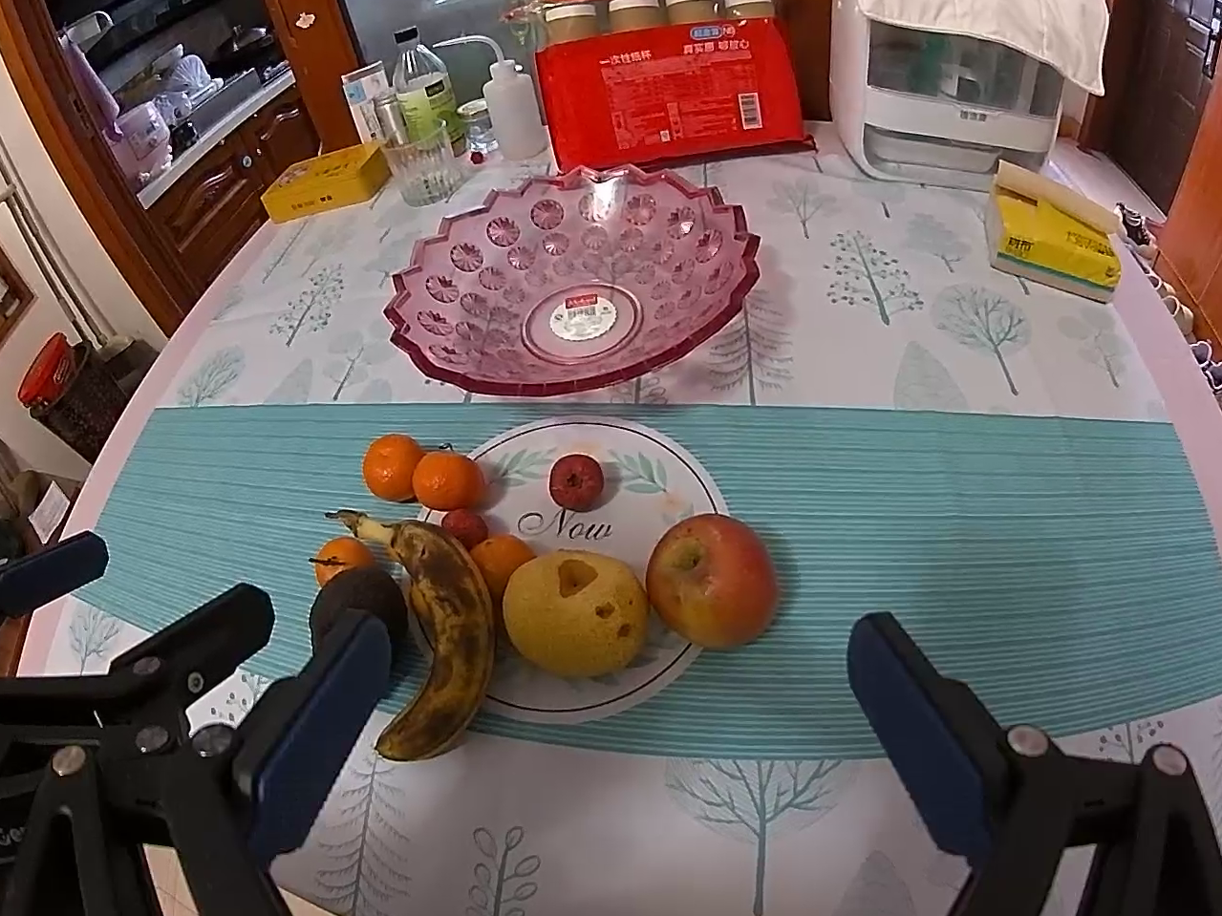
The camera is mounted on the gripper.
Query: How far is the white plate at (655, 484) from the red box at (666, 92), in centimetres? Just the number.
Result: 43.7
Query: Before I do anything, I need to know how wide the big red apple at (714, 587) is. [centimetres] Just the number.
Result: 6.1
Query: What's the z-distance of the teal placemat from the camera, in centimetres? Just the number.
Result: 29.3
